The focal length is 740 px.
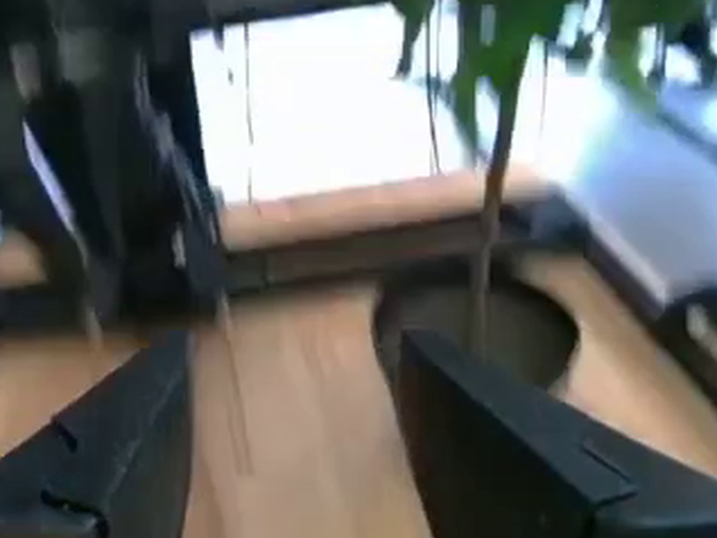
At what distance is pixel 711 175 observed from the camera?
2.49m

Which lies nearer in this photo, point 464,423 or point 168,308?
point 464,423

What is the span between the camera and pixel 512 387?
0.294ft

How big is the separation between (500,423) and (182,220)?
1.771 ft

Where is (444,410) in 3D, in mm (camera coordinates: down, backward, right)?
(17, -91, 10)

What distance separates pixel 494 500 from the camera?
0.08 m

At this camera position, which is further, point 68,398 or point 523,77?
point 68,398

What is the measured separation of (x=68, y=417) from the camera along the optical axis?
7.2cm

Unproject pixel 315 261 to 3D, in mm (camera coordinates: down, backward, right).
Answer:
(-8, -661, -41)

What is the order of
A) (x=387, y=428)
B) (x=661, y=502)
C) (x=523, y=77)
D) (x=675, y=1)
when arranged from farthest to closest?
(x=387, y=428)
(x=523, y=77)
(x=675, y=1)
(x=661, y=502)

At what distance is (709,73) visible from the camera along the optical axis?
3155mm

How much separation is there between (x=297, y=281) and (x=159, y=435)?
567 millimetres

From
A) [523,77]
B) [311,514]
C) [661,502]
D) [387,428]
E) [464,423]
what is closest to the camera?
[661,502]

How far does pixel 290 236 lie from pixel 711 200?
2000 millimetres

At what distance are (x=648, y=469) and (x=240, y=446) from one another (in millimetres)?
460

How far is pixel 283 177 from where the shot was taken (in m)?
0.80

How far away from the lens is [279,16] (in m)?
0.90

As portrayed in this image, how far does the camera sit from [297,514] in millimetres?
464

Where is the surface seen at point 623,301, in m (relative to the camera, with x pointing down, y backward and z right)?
(0.025, -0.628, 0.206)

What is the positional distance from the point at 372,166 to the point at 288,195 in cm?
10.7

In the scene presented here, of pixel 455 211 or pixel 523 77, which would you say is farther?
pixel 455 211

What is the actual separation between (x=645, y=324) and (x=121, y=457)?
0.59 meters

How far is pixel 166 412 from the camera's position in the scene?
76 mm
